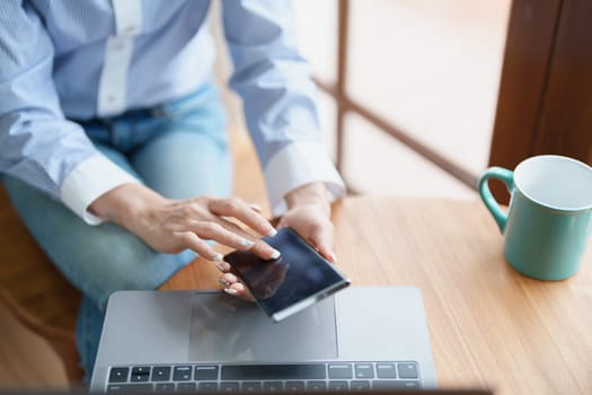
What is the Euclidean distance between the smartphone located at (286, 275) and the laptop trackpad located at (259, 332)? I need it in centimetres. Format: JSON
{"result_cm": 6}
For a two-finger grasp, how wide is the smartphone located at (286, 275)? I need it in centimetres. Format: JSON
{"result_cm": 8}
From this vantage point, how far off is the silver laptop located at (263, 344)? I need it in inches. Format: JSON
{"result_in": 37}
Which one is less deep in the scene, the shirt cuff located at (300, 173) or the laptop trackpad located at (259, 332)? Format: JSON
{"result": "laptop trackpad"}
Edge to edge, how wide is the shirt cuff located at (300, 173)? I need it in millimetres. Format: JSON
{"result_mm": 78}
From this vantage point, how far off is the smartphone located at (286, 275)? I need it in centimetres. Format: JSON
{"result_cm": 94}
